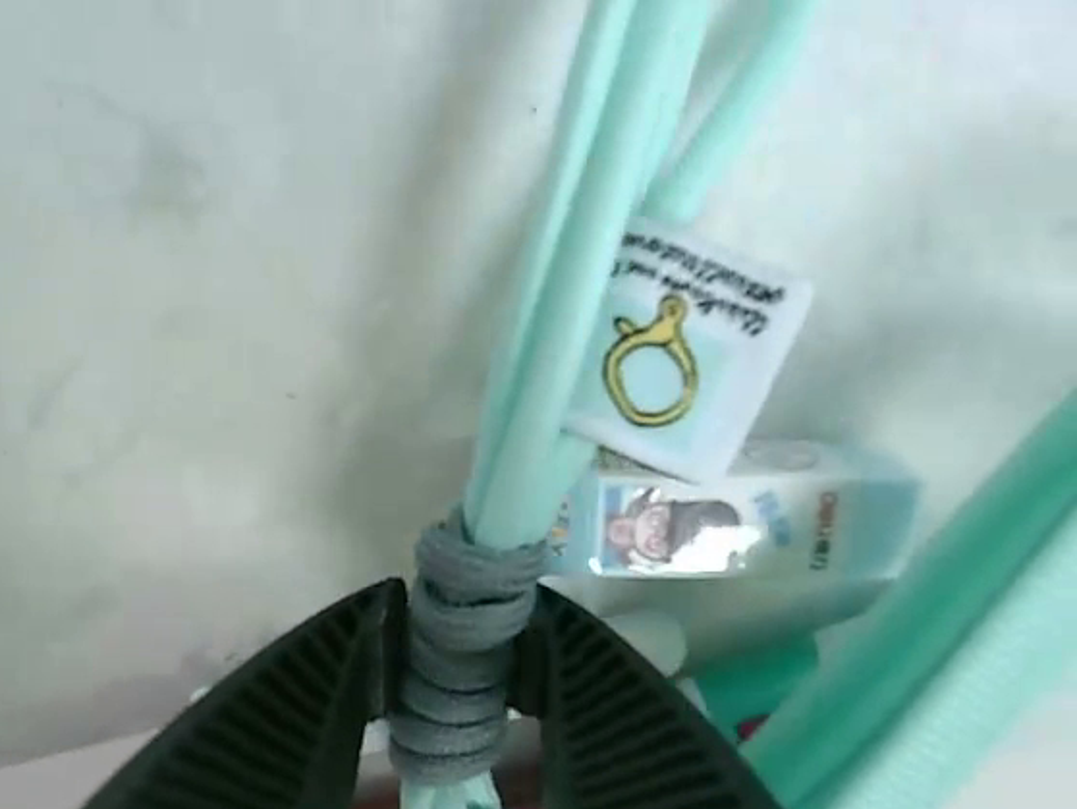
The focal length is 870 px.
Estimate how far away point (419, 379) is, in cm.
13.4
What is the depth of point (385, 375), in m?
0.134
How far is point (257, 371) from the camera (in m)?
0.134
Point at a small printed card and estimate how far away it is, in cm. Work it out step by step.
Pixel: (701, 323)
Opposite edges: (638, 460), (725, 251)
Size in pixels = √((725 - 638)² + (460 - 251)²) = 226 px
Physical size ≈ 2.9 cm
Depth = focal length · physical size / size in pixels = 870 · 2.9 / 226 = 11.2 cm
